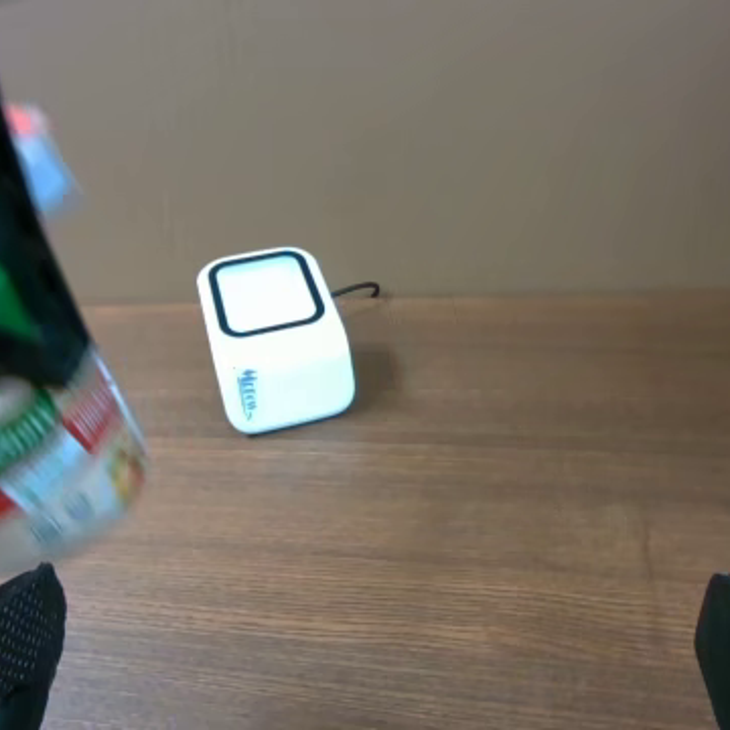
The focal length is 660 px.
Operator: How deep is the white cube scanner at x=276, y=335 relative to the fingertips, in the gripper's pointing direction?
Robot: Approximately 328 mm.
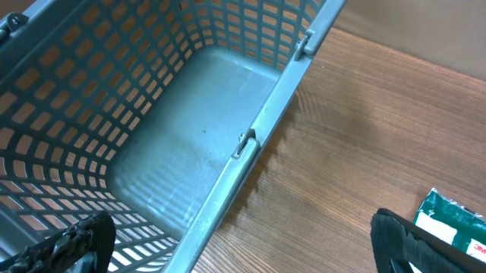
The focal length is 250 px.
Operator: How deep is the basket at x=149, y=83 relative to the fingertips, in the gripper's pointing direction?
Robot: Approximately 370 mm.
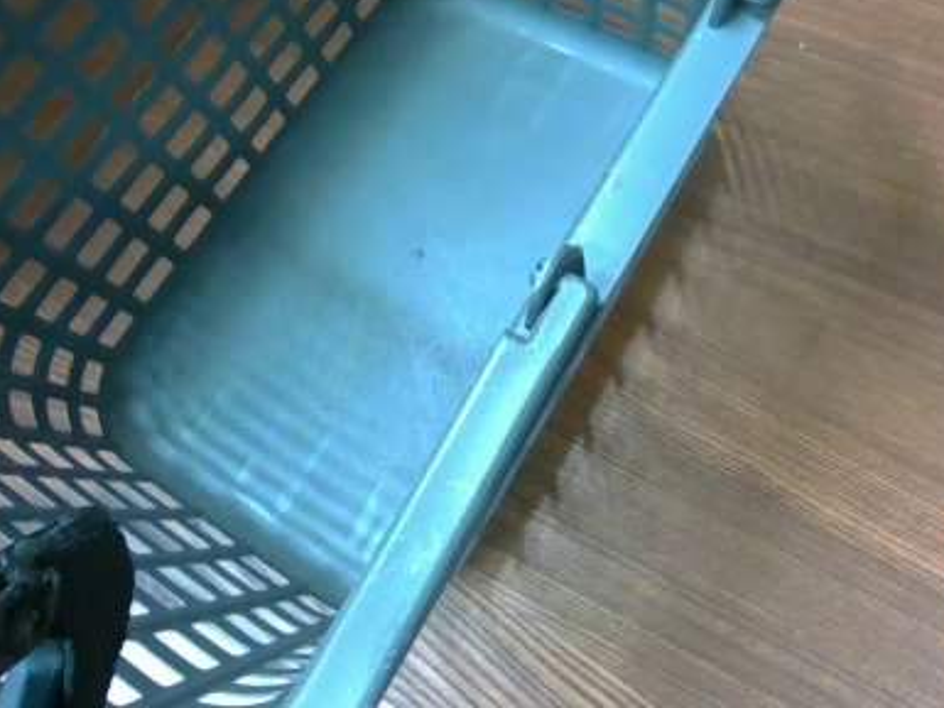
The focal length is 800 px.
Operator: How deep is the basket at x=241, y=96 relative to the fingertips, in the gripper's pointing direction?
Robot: Approximately 367 mm.
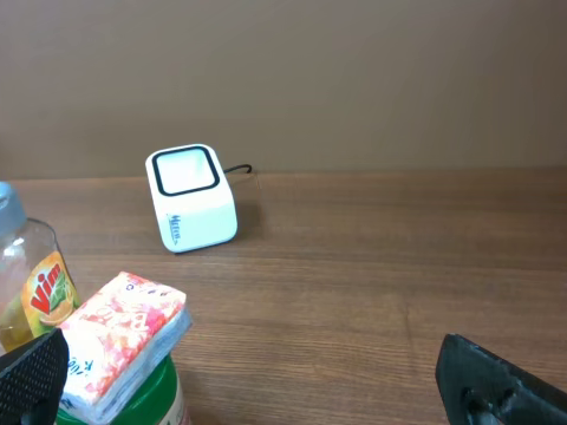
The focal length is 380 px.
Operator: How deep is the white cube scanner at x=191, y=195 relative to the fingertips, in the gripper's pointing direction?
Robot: Approximately 328 mm.
